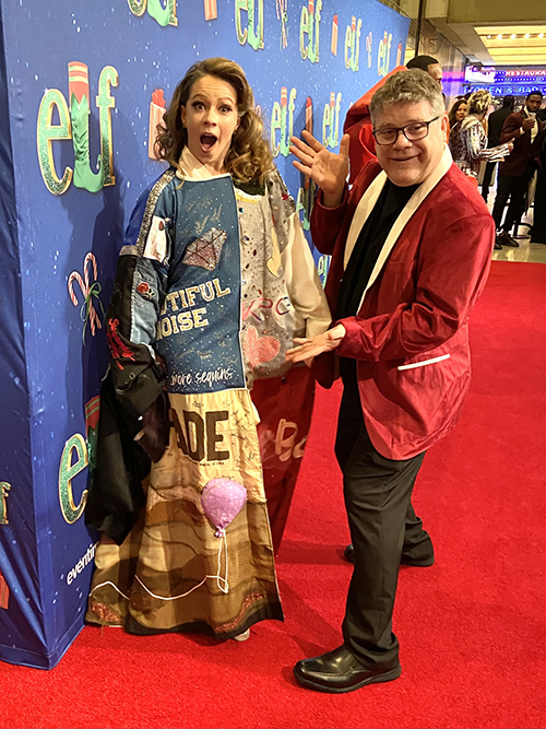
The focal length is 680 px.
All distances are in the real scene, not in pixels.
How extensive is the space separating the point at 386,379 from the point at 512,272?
241 inches

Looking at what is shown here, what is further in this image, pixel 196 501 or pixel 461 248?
pixel 196 501

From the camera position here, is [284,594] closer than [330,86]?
Yes

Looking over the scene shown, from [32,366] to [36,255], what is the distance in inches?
10.8

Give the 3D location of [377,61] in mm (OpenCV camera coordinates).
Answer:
(875, -2538, 5672)

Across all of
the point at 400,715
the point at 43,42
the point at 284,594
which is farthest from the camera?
the point at 284,594

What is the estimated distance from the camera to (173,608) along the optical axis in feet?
6.95

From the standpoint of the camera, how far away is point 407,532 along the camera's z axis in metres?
2.46

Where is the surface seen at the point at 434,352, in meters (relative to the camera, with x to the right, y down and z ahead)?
(0.43, -0.03, 1.79)

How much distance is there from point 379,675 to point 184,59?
204cm

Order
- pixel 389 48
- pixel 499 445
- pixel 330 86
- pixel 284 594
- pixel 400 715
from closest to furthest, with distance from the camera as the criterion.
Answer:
pixel 400 715
pixel 284 594
pixel 499 445
pixel 330 86
pixel 389 48

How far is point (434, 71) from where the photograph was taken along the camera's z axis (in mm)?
3988

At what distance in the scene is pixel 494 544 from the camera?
2623 millimetres

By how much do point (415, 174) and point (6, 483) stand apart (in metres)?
1.33

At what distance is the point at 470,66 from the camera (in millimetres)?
16219

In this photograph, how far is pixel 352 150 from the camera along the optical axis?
314 cm

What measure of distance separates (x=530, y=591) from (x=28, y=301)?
1.91 meters

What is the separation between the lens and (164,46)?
2115 millimetres

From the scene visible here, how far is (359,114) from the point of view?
130 inches

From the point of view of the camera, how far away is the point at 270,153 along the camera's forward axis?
1.95 metres

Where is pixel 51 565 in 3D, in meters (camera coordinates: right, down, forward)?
(-0.61, 0.56, 1.88)

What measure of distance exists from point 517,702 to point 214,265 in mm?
1485

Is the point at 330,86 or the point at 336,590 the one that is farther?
the point at 330,86
